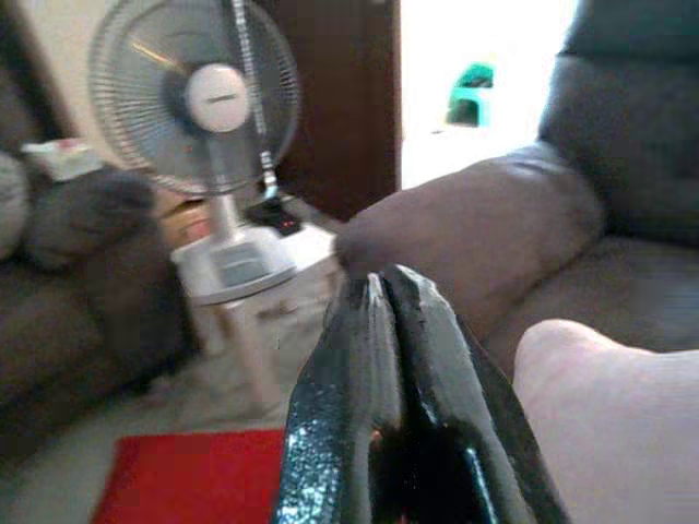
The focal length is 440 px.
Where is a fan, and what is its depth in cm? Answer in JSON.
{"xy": [194, 86], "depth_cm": 65.1}
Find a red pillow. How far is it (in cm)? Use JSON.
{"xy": [202, 477], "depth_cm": 82.3}
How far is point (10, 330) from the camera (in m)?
0.796
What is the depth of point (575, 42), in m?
0.848
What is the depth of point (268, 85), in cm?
76.1
